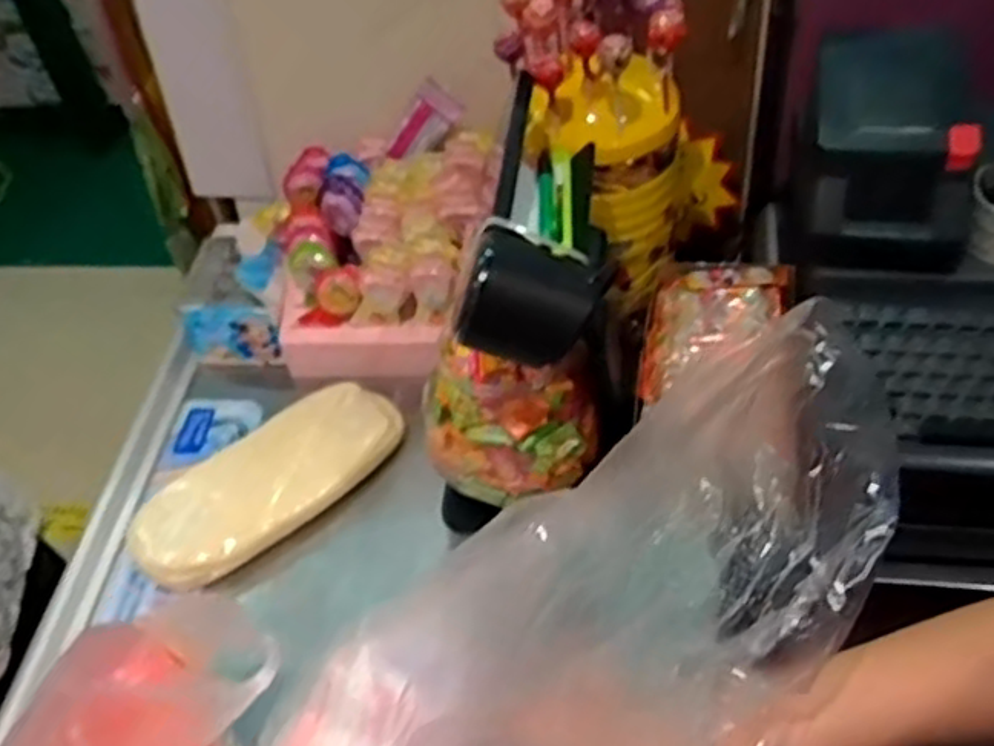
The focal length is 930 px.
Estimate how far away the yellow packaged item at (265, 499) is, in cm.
79.2
